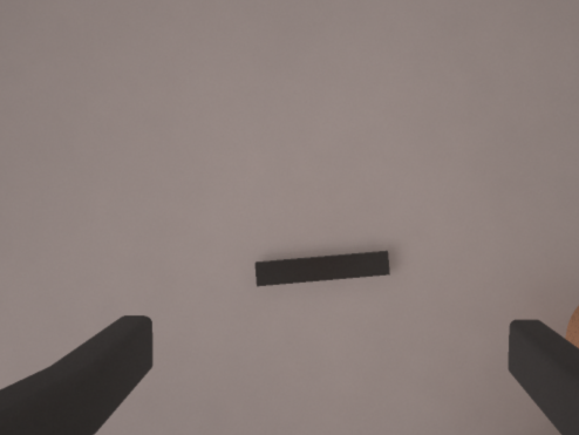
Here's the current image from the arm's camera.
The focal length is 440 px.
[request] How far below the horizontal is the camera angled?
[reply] approximately 85 degrees
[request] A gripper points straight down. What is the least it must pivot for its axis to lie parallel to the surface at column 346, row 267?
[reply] approximately 90 degrees
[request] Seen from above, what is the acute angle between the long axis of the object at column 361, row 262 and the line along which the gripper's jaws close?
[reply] approximately 5 degrees
